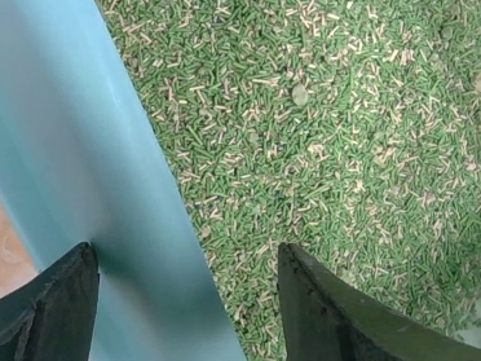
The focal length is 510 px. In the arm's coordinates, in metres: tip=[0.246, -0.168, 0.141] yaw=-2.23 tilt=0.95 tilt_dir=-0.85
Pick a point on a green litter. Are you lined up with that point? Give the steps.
Green litter: at (322, 75)
Going straight down, the gripper lands at: (189, 257)
Gap right in the picture ≈ 0.097 m
Gap up in the picture ≈ 0.088 m
Picture right, in the arm's axes = (cos(yaw), sin(yaw)) = (cos(-2.23), sin(-2.23)) = (-0.612, -0.790)
Picture up, in the arm's axes = (-sin(yaw), cos(yaw)) = (0.790, -0.612)
Move = gap right × picture right + gap up × picture up = 0.097 × (-0.612, -0.790) + 0.088 × (0.790, -0.612) = (0.010, -0.130) m
New position = tip + move = (0.246, -0.168) + (0.010, -0.130) = (0.256, -0.298) m
Distance to move = √(0.010² + (-0.130)²) = 0.130 m
Lined up (within 0.02 m)? 0.130 ≥ 0.02, so no
